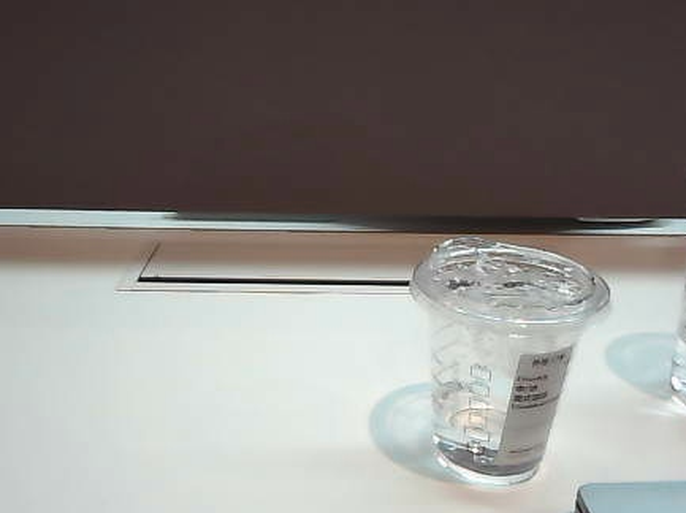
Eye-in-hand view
### Depth order question: does the point at (629, 363) come after the point at (130, 281) going away from the camera? Answer in JSON.
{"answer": false}

### Measure the straight-line distance from the point at (520, 303) to the point at (428, 108). (in millimeters) Answer in JSON.
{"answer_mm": 387}

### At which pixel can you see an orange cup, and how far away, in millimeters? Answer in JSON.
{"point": null, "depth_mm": null}

### depth of the coffee cup at (509, 358)
(in millimeters) Answer in JSON.
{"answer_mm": 338}

